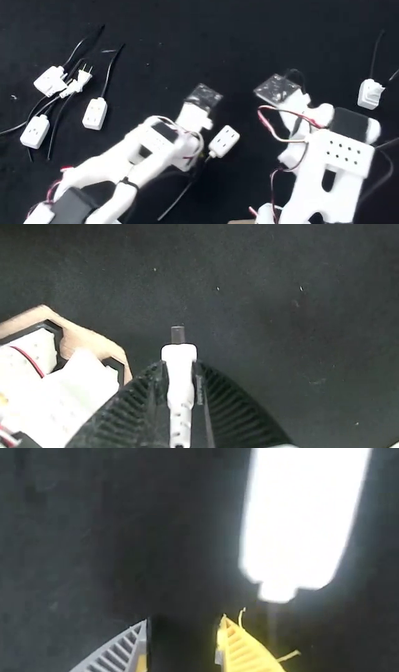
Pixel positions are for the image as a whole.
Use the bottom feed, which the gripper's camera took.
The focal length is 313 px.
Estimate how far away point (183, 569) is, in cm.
12.3
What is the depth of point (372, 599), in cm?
12.7
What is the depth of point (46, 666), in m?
0.128
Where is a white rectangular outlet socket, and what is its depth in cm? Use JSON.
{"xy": [304, 508], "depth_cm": 12.0}
